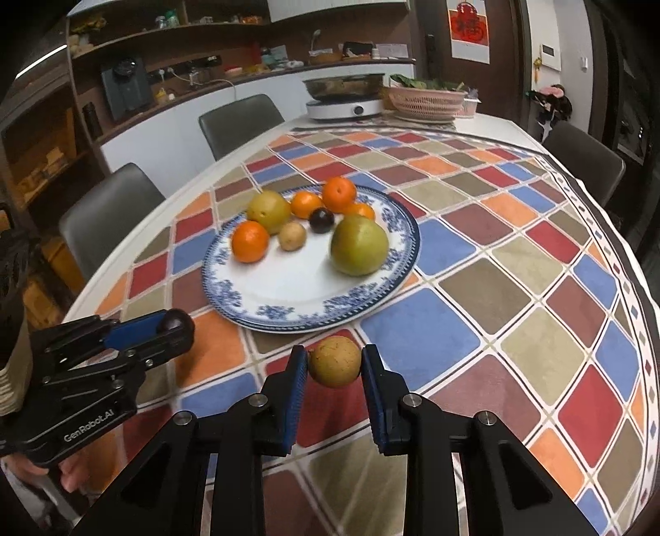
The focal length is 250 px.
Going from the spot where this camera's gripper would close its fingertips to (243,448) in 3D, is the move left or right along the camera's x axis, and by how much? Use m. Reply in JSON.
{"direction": "left", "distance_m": 0.026}

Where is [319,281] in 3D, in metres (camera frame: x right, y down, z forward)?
(-0.012, -0.002, 0.214)

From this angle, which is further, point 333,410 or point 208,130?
point 208,130

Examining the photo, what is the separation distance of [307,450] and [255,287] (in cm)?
14.2

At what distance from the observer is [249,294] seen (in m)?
0.210

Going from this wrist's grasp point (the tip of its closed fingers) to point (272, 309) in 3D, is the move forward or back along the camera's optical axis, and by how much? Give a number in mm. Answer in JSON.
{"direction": "forward", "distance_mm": 62}

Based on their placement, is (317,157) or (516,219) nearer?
(516,219)

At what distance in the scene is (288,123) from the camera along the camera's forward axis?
73.1 cm

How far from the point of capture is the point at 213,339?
0.625 ft

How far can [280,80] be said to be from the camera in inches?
51.33

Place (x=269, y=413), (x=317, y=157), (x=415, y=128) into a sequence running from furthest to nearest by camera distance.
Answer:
1. (x=415, y=128)
2. (x=317, y=157)
3. (x=269, y=413)

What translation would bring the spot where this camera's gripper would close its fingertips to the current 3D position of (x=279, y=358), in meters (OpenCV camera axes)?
(-0.039, 0.017, 0.044)

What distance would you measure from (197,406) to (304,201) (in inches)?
8.86

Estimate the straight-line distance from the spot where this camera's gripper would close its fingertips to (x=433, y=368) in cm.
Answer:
7.1

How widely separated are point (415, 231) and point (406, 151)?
0.900 ft

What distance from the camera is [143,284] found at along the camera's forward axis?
0.256 meters

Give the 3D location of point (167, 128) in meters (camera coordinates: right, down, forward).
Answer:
(-0.701, -0.657, 0.751)

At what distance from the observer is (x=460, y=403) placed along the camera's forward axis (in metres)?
0.133

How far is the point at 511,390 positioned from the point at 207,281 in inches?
10.48

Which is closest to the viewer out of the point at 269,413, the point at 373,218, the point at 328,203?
the point at 269,413

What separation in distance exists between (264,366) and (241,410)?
0.101 m

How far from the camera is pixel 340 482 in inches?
4.42

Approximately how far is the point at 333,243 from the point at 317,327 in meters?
0.068

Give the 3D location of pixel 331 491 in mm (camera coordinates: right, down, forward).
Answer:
(-1, 117, 109)

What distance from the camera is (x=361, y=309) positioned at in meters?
0.175

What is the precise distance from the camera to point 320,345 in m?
0.116

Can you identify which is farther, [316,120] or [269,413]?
[316,120]
